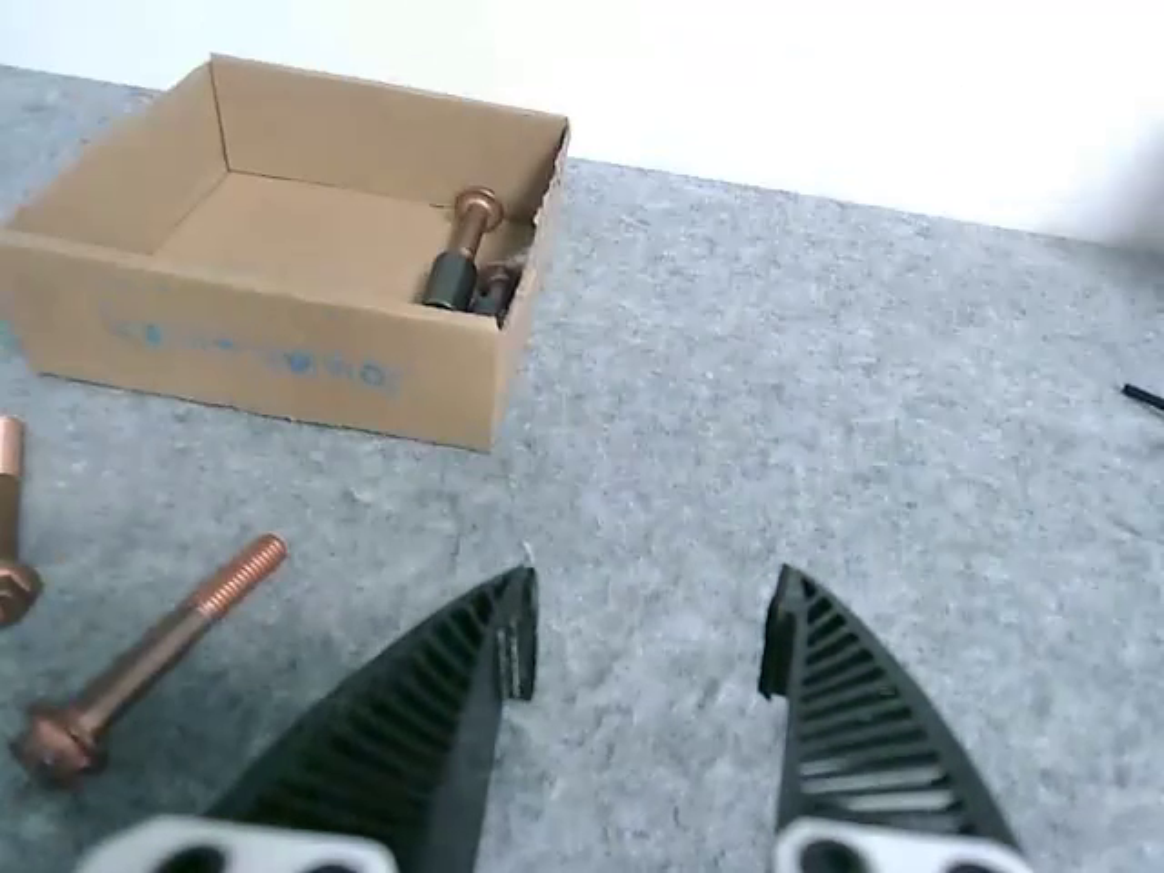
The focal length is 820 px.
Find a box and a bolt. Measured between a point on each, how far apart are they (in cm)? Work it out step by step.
Box: at (239, 344), depth ≈ 24.3 cm
Bolt: at (146, 657), depth ≈ 19.8 cm
Offset across the image ≈ 8.0 cm
Depth offset = 24.3 − 19.8 = 4.5 cm
Total distance = √(offset across the image² + depth offset²) = √(8.0² + 4.5²) = 9.2 cm
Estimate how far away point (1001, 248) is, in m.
0.421
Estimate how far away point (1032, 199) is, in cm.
43.2
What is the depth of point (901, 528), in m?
0.269
